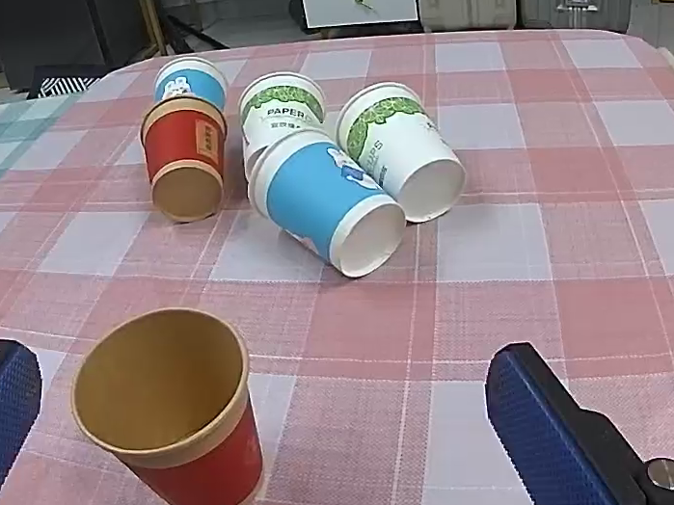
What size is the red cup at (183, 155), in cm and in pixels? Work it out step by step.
Actual span ≈ 10.5 cm
Edge pixels: (183, 96), (183, 221)
Apparent span = 221 − 96 = 125 px
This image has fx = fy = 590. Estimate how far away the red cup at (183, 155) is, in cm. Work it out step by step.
Depth = focal length × actual span / apparent span = 590 × 10.5 / 125 = 49.6 cm
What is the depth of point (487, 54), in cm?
61.5
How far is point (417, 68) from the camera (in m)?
0.615
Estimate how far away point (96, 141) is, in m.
0.633
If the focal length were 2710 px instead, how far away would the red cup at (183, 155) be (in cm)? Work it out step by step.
Depth = focal length × actual span / apparent span = 2710 × 10.5 / 125 = 227.6 cm
